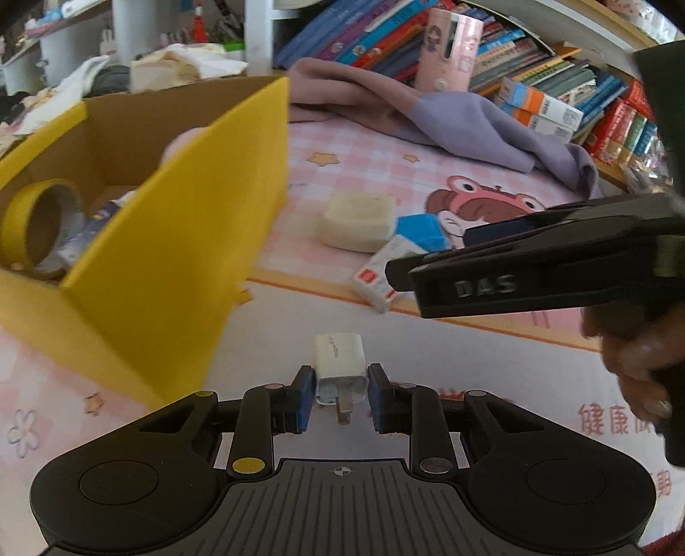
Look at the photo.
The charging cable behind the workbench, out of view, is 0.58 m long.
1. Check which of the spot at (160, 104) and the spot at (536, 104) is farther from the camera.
spot at (536, 104)
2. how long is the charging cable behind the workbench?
0.58 m
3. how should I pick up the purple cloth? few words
Pinch a fold and lift slowly
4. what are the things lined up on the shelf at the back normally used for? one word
Reading
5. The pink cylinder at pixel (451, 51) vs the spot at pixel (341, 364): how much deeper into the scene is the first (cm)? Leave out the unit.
20.3
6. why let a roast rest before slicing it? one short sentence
Resting helps the meat hold on to its juices when you cut it.
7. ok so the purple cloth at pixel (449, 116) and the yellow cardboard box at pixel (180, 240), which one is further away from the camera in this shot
purple cloth
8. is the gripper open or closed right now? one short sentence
It's partly open, with a small white object between its fingertips.
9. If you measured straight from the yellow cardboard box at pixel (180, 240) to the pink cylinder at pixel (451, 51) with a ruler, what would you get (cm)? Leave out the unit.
45.1
